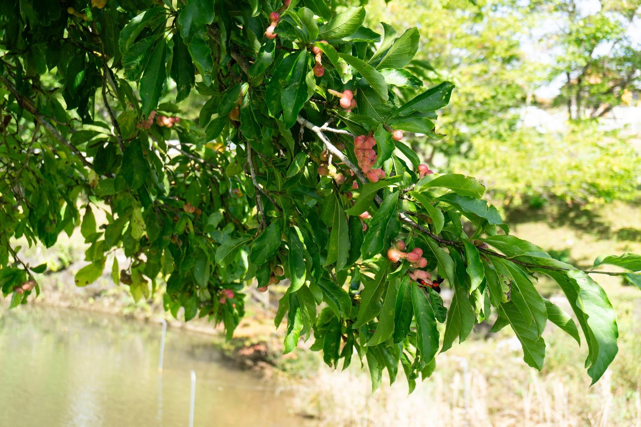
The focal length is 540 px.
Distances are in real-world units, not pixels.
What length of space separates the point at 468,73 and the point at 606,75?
8.97ft

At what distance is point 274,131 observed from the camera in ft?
3.55

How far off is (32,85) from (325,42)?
134cm

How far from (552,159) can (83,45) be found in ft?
22.6

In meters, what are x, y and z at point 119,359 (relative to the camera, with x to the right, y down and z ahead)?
(-2.54, 1.84, 6.79)

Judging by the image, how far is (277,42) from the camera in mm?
902

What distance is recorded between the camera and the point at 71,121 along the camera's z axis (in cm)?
177

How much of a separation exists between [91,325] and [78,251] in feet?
6.35

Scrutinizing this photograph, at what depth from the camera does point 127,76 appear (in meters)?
0.92

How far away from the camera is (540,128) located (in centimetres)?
809

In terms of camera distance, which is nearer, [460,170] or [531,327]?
[531,327]

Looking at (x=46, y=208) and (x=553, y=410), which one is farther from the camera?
(x=553, y=410)

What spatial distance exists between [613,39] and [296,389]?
6.77 meters

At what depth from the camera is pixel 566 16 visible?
25.7 feet

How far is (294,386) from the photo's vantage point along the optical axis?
605 cm

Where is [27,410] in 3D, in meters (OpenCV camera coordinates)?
(-2.68, 1.80, 4.92)

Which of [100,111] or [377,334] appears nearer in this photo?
[377,334]

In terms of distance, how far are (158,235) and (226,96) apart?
68 centimetres

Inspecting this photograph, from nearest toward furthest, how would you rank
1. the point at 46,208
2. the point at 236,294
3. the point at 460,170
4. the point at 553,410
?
the point at 46,208 → the point at 236,294 → the point at 553,410 → the point at 460,170

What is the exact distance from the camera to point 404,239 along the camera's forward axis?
84cm

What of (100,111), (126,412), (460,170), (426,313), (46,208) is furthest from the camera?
(100,111)

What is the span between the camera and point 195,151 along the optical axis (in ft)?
6.03

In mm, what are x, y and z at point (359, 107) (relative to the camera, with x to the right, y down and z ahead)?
(65, -178, 899)
